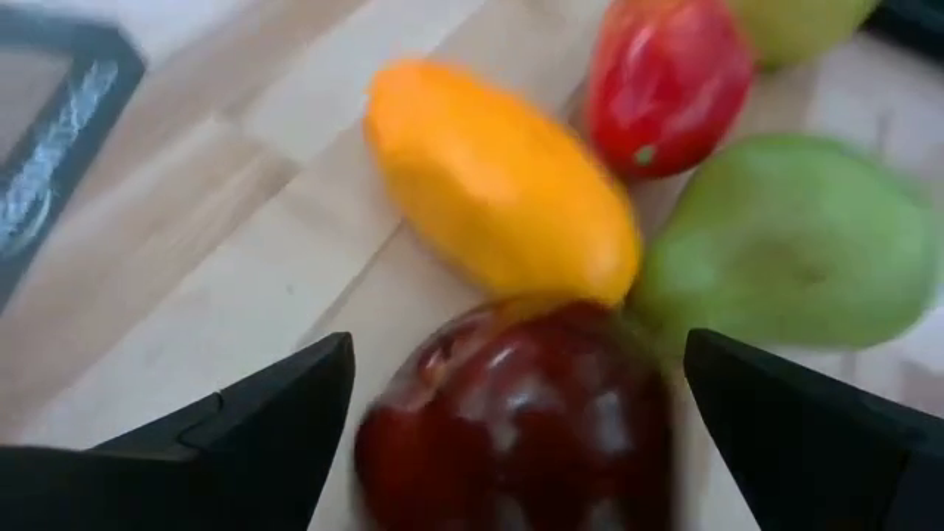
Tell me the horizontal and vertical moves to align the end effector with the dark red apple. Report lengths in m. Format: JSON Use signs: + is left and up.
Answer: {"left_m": 0.003, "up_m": -0.001}
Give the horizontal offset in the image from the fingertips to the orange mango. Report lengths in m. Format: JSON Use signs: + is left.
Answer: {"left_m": 0.005}
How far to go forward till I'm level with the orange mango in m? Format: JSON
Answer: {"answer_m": 0.041}
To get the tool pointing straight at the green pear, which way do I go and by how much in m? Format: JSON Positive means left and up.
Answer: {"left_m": -0.076, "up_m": 0.019}
